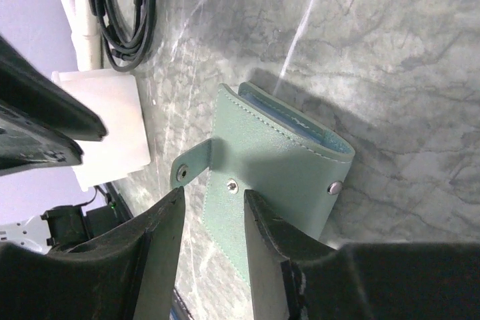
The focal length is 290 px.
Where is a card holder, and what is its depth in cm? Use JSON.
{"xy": [271, 153], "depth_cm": 12.8}
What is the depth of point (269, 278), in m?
0.067
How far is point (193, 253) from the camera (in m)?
0.296
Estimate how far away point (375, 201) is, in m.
0.109
